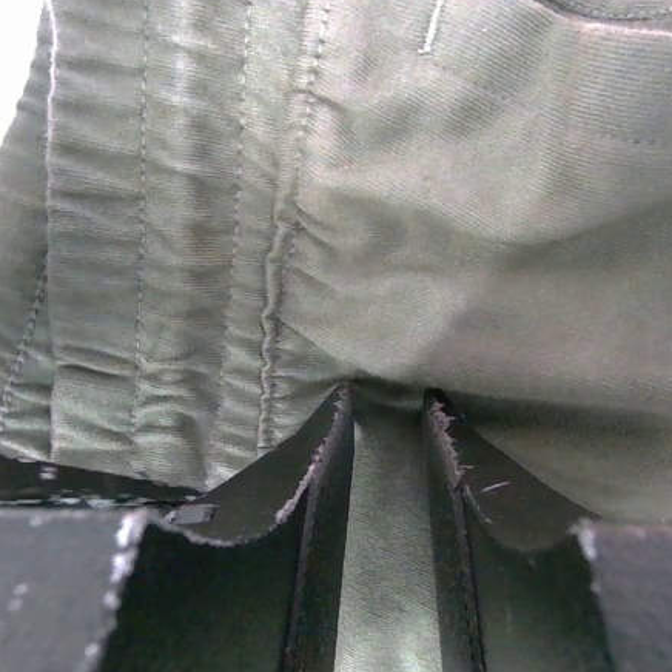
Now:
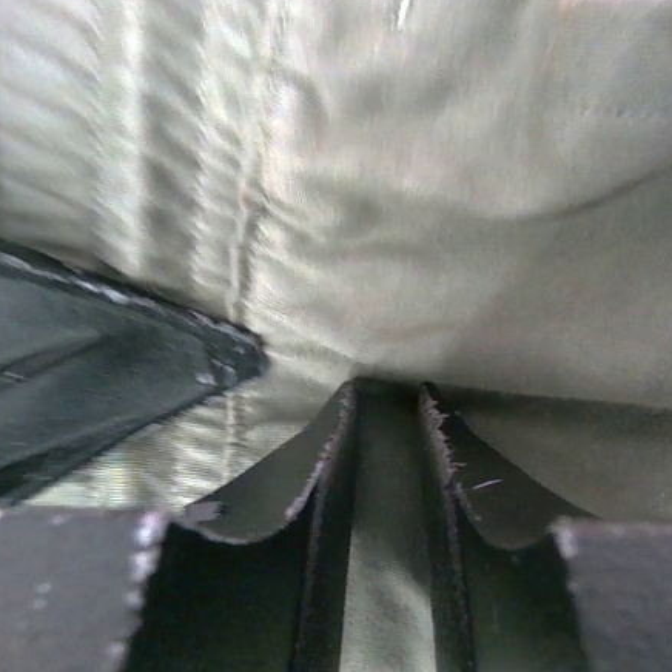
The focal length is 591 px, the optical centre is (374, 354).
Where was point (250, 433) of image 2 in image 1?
[278, 433]
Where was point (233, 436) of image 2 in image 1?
[260, 436]
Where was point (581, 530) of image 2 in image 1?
on the gripper
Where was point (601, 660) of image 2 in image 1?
on the gripper
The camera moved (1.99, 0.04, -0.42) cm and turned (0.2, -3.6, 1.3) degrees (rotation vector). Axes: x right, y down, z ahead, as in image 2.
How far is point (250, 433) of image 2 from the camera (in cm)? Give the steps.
In image 1: (278, 433)
Lens distortion: small
Without the rotation = (278, 433) rotated by (-0.2, 3.6, -1.3) degrees = (318, 436)
Disparity in x = 318 - 250 = 68 px
Pixels from centre = 318 - 374 = -56 px
Depth = (focal length · move right - pixels from centre · move ahead) / disparity = (591 · 1.99 - (-56) · (-0.42)) / 68 = (1176.09 - 23.52) / 68 = 1152.57 / 68 = 16.9 cm
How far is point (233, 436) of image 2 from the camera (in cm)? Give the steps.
In image 1: (260, 436)
Lens distortion: small
Without the rotation = (260, 436) rotated by (-0.2, 3.6, -1.3) degrees = (300, 439)
Disparity in x = 300 - 233 = 67 px
Pixels from centre = 300 - 374 = -74 px
Depth = (focal length · move right - pixels from centre · move ahead) / disparity = (591 · 1.99 - (-74) · (-0.42)) / 67 = (1176.09 - 31.08) / 67 = 1145.01 / 67 = 17.1 cm
